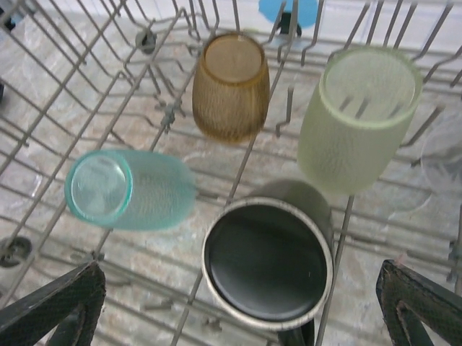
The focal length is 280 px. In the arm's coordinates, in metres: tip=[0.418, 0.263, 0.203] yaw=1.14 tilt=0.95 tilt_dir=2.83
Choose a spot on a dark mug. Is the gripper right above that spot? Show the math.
Dark mug: at (267, 259)
Where the gripper would land: (261, 295)
Error right in the picture ~ 0.005 m
Error up in the picture ~ 0.018 m
Picture right, in the arm's axes = (cos(yaw), sin(yaw)) = (cos(1.14), sin(1.14)) = (0.418, 0.909)
Picture up, in the arm's axes = (-sin(yaw), cos(yaw)) = (-0.909, 0.418)
Move = error right * picture right + error up * picture up = 0.005 * (0.418, 0.909) + 0.018 * (-0.909, 0.418) = (-0.014, 0.012) m
Target = tip + move = (0.418, 0.263) + (-0.014, 0.012) = (0.404, 0.275) m
Length of the move = sqrt((-0.014)**2 + 0.012**2) = 0.018 m
Lined up (within 0.02 m)? 0.018 < 0.02, so yes
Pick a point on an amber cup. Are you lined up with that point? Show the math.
Amber cup: at (231, 86)
Where the gripper would land: (261, 295)
Error right in the picture ~ -0.015 m
Error up in the picture ~ 0.140 m
Picture right, in the arm's axes = (cos(yaw), sin(yaw)) = (cos(1.14), sin(1.14)) = (0.418, 0.909)
Picture up, in the arm's axes = (-sin(yaw), cos(yaw)) = (-0.909, 0.418)
Move = error right * picture right + error up * picture up = -0.015 * (0.418, 0.909) + 0.140 * (-0.909, 0.418) = (-0.134, 0.045) m
Target = tip + move = (0.418, 0.263) + (-0.134, 0.045) = (0.284, 0.308) m
Length of the move = sqrt((-0.134)**2 + 0.045**2) = 0.141 m
Lined up (within 0.02 m)? 0.141 >= 0.02, so no
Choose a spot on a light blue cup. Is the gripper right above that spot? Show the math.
Light blue cup: at (130, 191)
Where the gripper would land: (261, 295)
Error right in the picture ~ -0.086 m
Error up in the picture ~ 0.065 m
Picture right, in the arm's axes = (cos(yaw), sin(yaw)) = (cos(1.14), sin(1.14)) = (0.418, 0.909)
Picture up, in the arm's axes = (-sin(yaw), cos(yaw)) = (-0.909, 0.418)
Move = error right * picture right + error up * picture up = -0.086 * (0.418, 0.909) + 0.065 * (-0.909, 0.418) = (-0.095, -0.051) m
Target = tip + move = (0.418, 0.263) + (-0.095, -0.051) = (0.323, 0.212) m
Length of the move = sqrt((-0.095)**2 + (-0.051)**2) = 0.108 m
Lined up (within 0.02 m)? 0.108 >= 0.02, so no
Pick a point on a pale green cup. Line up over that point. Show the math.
Pale green cup: at (357, 119)
Where the gripper would land: (261, 295)
Error right in the picture ~ 0.062 m
Error up in the picture ~ 0.089 m
Picture right, in the arm's axes = (cos(yaw), sin(yaw)) = (cos(1.14), sin(1.14)) = (0.418, 0.909)
Picture up, in the arm's axes = (-sin(yaw), cos(yaw)) = (-0.909, 0.418)
Move = error right * picture right + error up * picture up = 0.062 * (0.418, 0.909) + 0.089 * (-0.909, 0.418) = (-0.055, 0.094) m
Target = tip + move = (0.418, 0.263) + (-0.055, 0.094) = (0.363, 0.357) m
Length of the move = sqrt((-0.055)**2 + 0.094**2) = 0.109 m
Lined up to begin with (within 0.02 m)? 0.109 >= 0.02, so no
